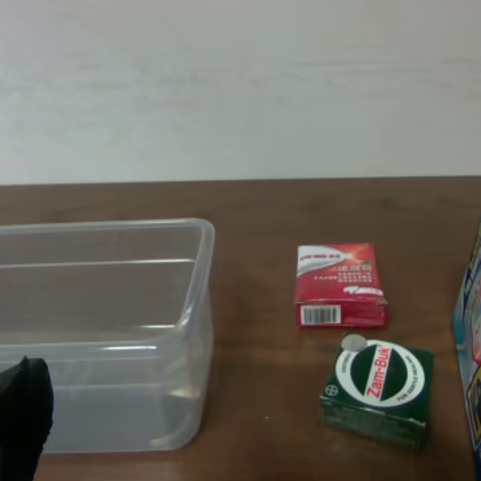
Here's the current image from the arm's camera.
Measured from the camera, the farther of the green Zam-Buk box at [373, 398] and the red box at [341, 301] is the red box.
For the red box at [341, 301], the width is 7 cm.
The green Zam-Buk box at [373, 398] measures 6 cm across.
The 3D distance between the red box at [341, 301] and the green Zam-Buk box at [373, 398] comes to 9 cm.
